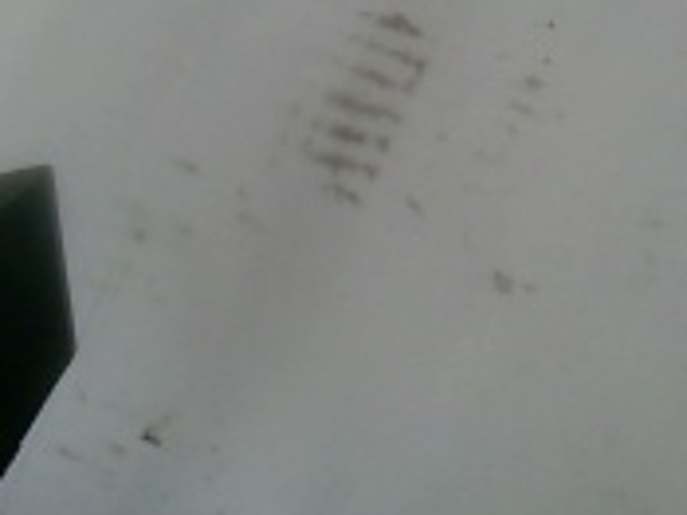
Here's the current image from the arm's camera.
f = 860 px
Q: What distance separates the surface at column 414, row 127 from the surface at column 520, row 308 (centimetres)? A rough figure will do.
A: 8 cm
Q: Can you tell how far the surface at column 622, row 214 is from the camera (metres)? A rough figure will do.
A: 0.32 m
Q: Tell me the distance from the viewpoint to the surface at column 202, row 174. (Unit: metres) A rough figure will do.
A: 0.32 m
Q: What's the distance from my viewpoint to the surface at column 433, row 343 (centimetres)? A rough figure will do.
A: 32 cm
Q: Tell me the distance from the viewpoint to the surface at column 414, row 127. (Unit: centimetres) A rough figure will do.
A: 31 cm
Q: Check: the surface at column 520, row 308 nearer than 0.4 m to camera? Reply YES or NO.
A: YES
